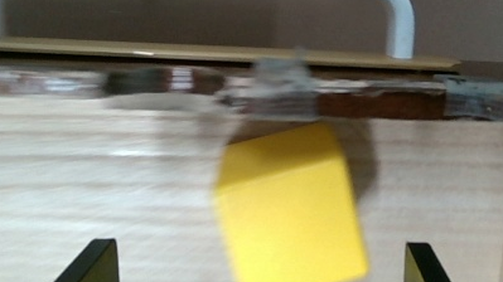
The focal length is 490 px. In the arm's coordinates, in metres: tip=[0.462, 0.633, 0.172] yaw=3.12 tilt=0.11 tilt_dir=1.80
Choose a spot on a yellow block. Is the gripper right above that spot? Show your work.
Yellow block: at (288, 210)
Where the gripper would land: (267, 217)
Gap right in the picture ~ 0.008 m
Gap up in the picture ~ 0.003 m
Picture right, in the arm's axes = (cos(yaw), sin(yaw)) = (cos(3.12), sin(3.12)) = (-1.000, 0.022)
Picture up, in the arm's axes = (-sin(yaw), cos(yaw)) = (-0.022, -1.000)
Move = gap right * picture right + gap up * picture up = 0.008 * (-1.000, 0.022) + 0.003 * (-0.022, -1.000) = (-0.008, -0.003) m
New position = tip + move = (0.462, 0.633) + (-0.008, -0.003) = (0.454, 0.630) m
Distance to move = sqrt((-0.008)**2 + (-0.003)**2) = 0.009 m
Lined up (within 0.02 m)? 0.009 < 0.02, so yes
